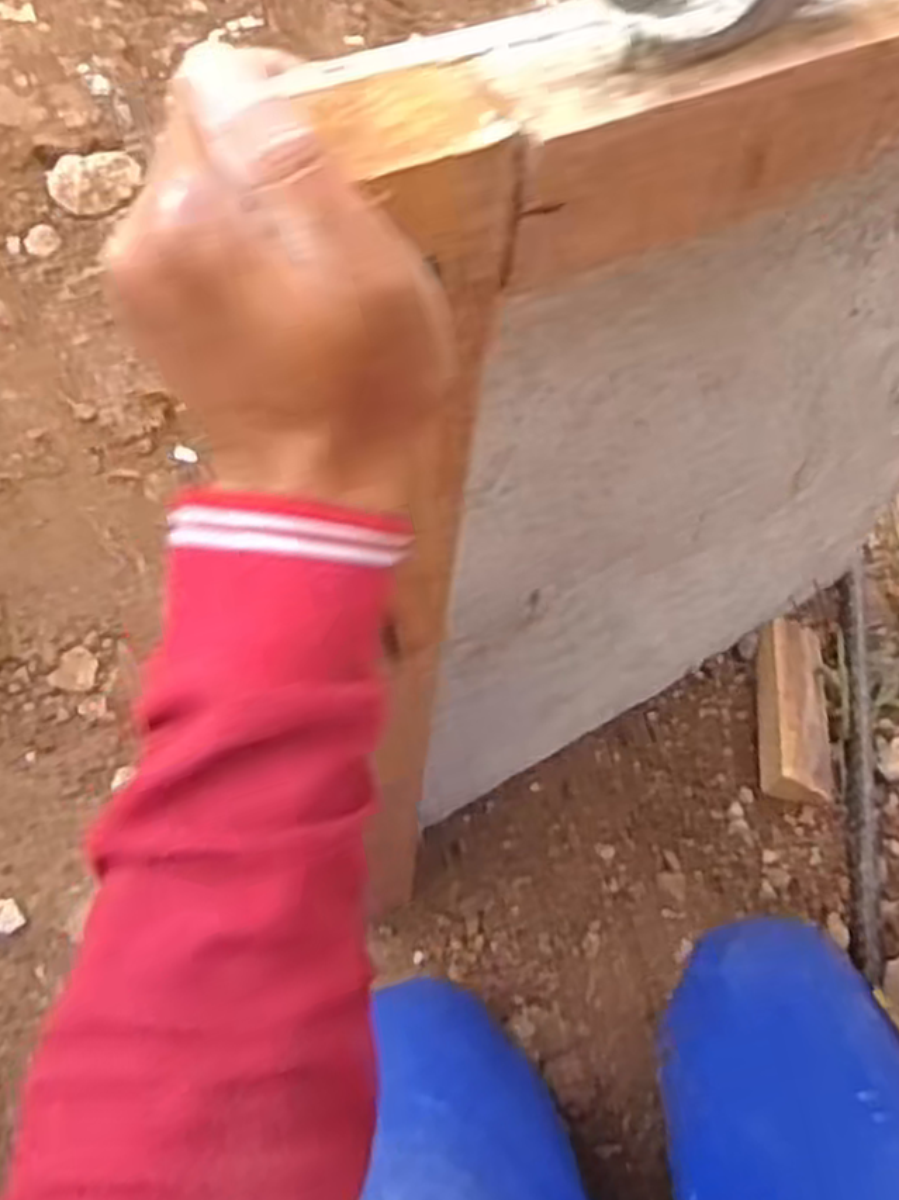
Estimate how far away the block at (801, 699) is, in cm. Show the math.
Opposite edges: (783, 618), (798, 803)
True size ≈ 15.9 cm
Size in pixels = √((798 − 783)² + (803 − 618)²) = 186 px
Focal length ≈ 1090 px
Depth = focal length × true size / size in pixels = 1090 × 15.9 / 186 = 93.2 cm
